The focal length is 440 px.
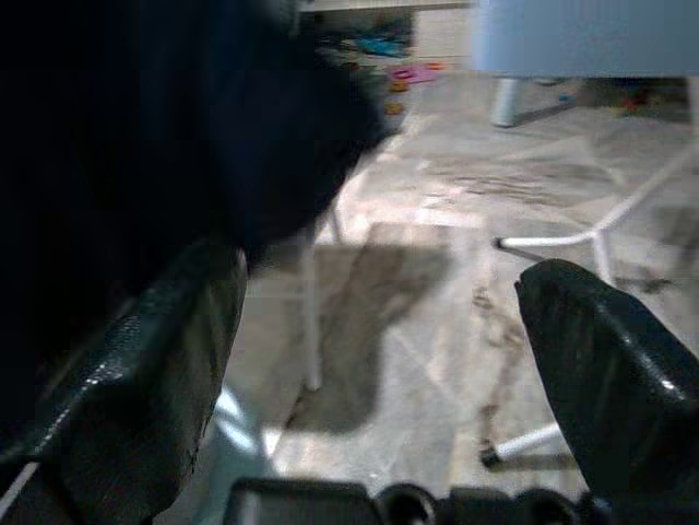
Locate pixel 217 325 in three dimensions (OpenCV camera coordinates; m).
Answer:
(-0.025, 0.012, 0.083)

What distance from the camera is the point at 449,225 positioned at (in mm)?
1193

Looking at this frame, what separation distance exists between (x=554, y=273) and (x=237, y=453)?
493 mm

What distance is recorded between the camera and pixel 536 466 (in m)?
0.74

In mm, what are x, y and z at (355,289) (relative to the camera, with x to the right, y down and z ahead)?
(14, 71, 1053)

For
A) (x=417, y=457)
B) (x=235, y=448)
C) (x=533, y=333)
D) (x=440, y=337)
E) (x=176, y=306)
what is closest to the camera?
(x=176, y=306)

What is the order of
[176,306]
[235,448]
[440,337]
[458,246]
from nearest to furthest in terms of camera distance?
[176,306] < [235,448] < [440,337] < [458,246]

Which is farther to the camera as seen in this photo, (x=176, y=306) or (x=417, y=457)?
(x=417, y=457)

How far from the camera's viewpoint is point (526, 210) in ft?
3.98

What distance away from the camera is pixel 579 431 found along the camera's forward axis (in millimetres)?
78

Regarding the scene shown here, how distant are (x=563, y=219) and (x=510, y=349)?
463mm

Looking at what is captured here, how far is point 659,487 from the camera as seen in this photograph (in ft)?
0.21

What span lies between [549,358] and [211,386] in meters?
0.07

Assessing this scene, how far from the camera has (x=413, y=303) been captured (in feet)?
3.30

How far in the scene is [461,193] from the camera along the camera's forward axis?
4.249ft

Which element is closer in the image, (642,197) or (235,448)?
(235,448)

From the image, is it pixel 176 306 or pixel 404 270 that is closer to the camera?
pixel 176 306

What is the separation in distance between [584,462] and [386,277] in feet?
3.27

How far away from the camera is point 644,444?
0.06 metres

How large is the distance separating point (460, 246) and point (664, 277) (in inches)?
17.84

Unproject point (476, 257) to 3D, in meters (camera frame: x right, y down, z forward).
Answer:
(0.314, -0.004, 1.097)

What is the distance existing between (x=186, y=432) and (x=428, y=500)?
0.04 m

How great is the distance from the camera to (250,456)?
1.637 feet
